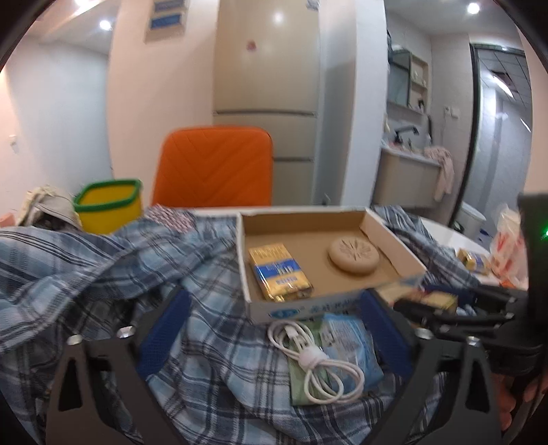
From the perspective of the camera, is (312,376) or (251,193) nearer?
(312,376)

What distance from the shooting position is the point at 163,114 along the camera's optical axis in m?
1.196

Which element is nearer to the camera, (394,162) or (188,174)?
(188,174)

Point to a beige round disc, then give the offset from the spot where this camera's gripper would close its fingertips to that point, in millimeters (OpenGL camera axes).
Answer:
(355,255), offset (123, -6, -166)

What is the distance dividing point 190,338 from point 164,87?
1.596 m

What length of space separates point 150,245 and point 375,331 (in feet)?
0.901

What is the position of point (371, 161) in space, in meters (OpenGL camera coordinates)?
(0.632, 0.428, -1.192)

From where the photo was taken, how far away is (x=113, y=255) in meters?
0.211

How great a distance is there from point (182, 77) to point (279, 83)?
796 mm

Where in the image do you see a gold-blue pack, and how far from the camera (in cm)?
(279, 272), 25.1 cm

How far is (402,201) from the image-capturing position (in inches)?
55.36

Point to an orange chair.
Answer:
[214, 168]

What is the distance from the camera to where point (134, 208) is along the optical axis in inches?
12.13

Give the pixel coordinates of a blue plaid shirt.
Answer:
(86, 260)

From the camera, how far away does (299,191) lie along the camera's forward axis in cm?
113.4

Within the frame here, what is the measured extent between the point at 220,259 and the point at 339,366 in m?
0.222

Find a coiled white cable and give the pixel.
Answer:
(315,359)

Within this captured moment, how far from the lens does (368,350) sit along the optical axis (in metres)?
0.146

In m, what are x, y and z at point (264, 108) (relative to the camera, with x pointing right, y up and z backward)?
(-0.039, 0.572, -0.889)

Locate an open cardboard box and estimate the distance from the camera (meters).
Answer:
(394,240), 0.298 meters

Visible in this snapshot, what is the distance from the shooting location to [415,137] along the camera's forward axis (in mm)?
1558

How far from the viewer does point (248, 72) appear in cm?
78.4

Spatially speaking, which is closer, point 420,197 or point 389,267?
point 389,267
